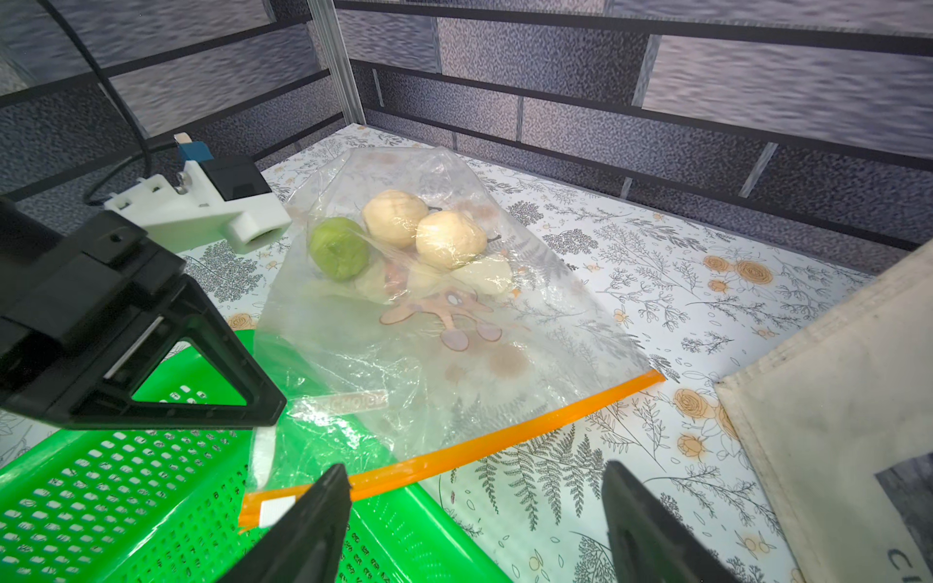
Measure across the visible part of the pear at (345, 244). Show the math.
Real size: about 6.4 cm
Endpoints: (316, 264), (363, 233)
Apparent size = sqrt((363 - 316)^2 + (264 - 233)^2) = 56 px
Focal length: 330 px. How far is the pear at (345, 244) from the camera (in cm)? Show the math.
Depth = focal length * real size / apparent size = 330 * 6.4 / 56 = 37.7 cm
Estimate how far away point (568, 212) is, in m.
0.510
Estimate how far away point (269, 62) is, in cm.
63.2
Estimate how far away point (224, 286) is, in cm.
43.9
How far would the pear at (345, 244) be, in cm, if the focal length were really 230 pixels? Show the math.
Depth = focal length * real size / apparent size = 230 * 6.4 / 56 = 26.3 cm
